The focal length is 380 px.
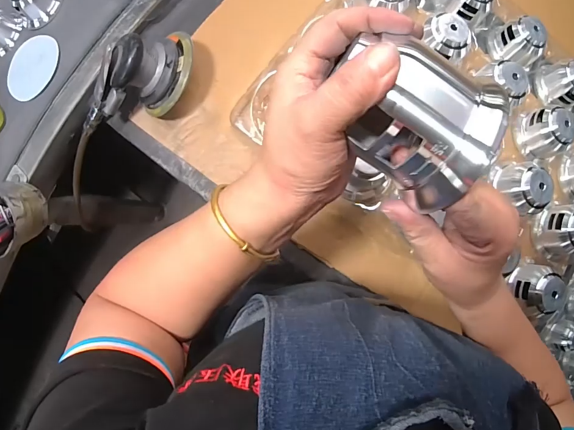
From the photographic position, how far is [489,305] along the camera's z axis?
232 mm

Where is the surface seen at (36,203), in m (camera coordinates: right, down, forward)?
(-0.381, -0.010, 0.483)

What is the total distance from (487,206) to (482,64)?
1.368 feet

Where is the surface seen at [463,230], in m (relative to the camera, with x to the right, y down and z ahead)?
(0.098, 0.010, 0.195)

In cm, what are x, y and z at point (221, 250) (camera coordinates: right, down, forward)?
(-4.1, 2.3, 23.6)

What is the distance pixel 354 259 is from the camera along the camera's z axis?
0.490 m

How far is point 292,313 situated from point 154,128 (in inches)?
14.99

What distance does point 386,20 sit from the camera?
0.168m

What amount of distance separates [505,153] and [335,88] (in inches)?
18.48

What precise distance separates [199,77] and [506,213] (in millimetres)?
450

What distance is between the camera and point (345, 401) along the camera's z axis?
0.175 meters

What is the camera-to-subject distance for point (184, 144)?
50.2 cm

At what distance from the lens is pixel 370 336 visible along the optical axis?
0.219 metres

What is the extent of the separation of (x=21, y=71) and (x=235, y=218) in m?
0.556

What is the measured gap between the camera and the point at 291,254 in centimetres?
51.0

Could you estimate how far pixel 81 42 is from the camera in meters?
0.498

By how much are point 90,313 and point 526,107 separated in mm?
629

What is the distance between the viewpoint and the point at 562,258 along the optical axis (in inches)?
19.67
